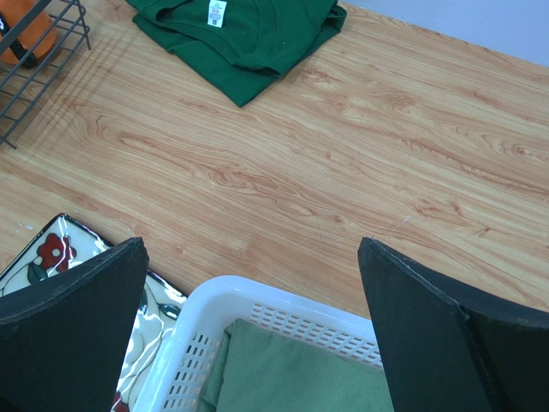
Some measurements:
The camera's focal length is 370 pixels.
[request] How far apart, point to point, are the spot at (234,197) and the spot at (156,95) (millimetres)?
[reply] Approximately 183 mm.
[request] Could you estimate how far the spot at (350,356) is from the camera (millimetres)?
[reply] Approximately 325 mm.
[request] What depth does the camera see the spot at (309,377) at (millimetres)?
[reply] Approximately 304 mm.
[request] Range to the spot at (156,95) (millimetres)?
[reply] Approximately 482 mm.
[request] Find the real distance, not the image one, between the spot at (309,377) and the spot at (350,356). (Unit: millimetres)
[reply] Approximately 43 mm.
